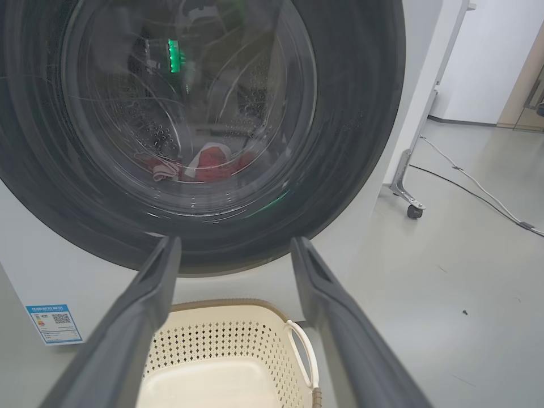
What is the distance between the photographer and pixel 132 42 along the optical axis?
292 mm

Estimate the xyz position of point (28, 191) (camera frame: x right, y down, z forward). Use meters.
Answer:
(-0.262, -0.013, 0.263)

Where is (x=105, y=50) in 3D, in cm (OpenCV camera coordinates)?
(-18.4, -17.1, 28.0)

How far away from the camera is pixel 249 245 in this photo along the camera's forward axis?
373mm

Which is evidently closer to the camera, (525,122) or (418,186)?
(418,186)

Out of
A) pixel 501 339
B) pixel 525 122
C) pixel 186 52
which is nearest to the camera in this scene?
pixel 186 52

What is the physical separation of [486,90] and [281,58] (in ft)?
11.315

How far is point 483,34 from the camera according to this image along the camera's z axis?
2580mm

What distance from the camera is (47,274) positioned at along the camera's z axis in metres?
0.353

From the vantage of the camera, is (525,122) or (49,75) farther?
(525,122)

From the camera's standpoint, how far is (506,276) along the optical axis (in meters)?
0.853

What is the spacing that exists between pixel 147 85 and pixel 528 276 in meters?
1.126

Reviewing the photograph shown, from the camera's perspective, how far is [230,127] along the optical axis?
1.302 feet

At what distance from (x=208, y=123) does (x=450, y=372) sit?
63.9 cm

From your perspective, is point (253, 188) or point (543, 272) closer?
point (253, 188)

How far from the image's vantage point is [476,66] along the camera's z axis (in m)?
2.735

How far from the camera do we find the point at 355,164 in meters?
0.345

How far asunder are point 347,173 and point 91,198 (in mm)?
308

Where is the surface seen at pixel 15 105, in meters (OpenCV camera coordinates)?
(-0.249, -0.096, 0.233)

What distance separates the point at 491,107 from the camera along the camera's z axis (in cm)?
297.8

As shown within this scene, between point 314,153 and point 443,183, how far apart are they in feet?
4.435

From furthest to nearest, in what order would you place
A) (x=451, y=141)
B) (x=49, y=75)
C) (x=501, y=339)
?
(x=451, y=141) → (x=501, y=339) → (x=49, y=75)

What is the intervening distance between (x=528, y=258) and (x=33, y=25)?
1.328 m
